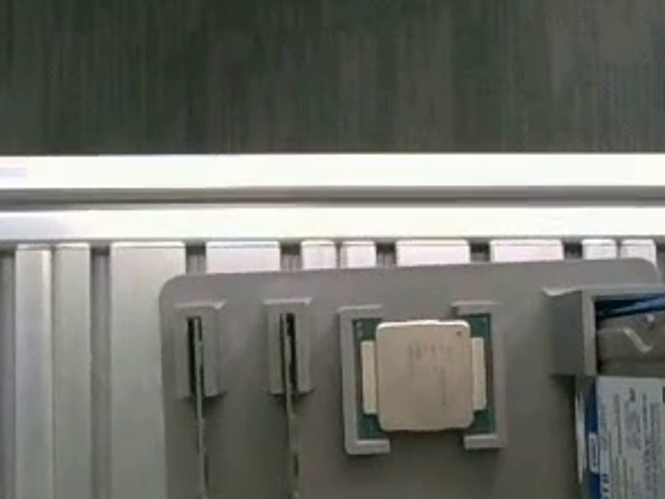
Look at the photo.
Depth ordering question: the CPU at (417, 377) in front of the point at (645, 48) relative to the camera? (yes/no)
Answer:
Yes
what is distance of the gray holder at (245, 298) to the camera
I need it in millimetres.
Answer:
The camera is 362 mm from the gray holder at (245, 298).
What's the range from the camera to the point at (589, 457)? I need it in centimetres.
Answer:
Its depth is about 33.7 cm.
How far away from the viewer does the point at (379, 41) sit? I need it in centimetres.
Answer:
Maybe 126.1 cm.
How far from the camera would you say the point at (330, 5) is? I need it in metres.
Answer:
1.263 m or so.
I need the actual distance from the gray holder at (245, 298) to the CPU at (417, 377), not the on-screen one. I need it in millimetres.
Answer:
Roughly 77 mm.
